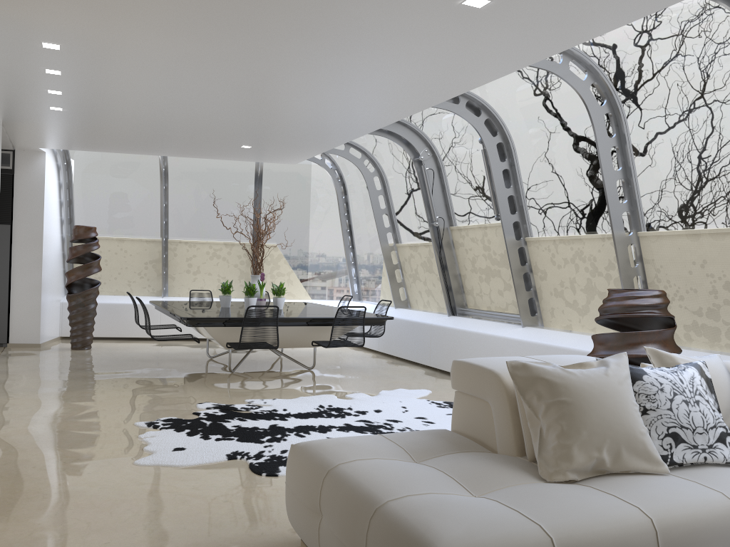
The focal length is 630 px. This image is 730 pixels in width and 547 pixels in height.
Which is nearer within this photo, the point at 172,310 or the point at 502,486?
the point at 502,486

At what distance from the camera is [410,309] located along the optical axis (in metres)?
9.66

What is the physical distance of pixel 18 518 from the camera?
3179 millimetres

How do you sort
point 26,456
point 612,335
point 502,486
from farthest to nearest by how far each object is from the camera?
point 612,335
point 26,456
point 502,486

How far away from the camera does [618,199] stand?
563cm

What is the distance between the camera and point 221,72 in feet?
17.1

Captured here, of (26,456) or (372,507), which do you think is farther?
(26,456)

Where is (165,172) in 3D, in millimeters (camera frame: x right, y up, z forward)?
(-3318, 1680, 10526)

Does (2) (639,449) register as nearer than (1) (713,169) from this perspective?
Yes

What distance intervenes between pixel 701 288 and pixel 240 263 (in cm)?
776

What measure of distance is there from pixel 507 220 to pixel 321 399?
111 inches

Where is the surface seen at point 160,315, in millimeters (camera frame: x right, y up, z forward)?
(-3453, -715, 10651)

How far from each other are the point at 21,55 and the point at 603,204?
5183 mm

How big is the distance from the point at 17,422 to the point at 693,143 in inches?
230

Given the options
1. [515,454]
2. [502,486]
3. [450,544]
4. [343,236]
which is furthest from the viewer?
[343,236]

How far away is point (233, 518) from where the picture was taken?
328cm

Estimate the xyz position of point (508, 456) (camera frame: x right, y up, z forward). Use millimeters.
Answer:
(657, -839, 2890)

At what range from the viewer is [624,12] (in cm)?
377

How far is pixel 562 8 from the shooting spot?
3753 mm

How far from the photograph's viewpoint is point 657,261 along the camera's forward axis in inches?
219

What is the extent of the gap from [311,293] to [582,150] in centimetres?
654

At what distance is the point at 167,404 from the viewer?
19.2 ft

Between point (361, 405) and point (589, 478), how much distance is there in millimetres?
3551
